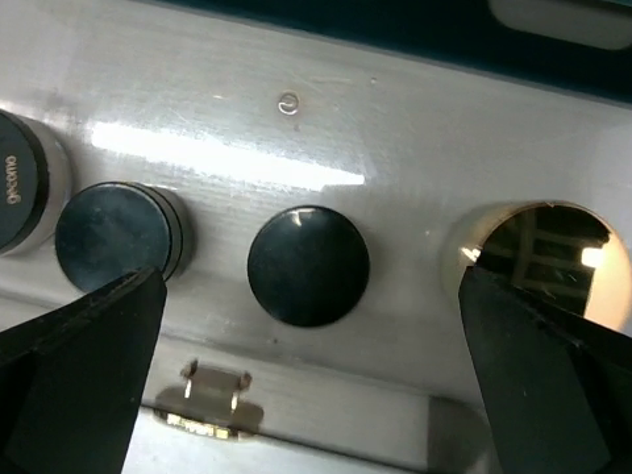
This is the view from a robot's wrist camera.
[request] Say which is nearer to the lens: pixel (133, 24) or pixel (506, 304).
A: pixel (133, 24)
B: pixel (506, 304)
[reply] B: pixel (506, 304)
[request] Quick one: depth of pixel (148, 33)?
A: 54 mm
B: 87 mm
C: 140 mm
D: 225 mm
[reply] D: 225 mm
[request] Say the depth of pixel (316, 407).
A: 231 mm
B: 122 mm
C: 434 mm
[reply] A: 231 mm
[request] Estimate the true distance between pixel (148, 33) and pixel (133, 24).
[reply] 8 mm
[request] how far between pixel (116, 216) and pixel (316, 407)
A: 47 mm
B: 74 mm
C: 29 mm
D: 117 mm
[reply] D: 117 mm
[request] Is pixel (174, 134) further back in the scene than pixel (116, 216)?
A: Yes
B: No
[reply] A: Yes
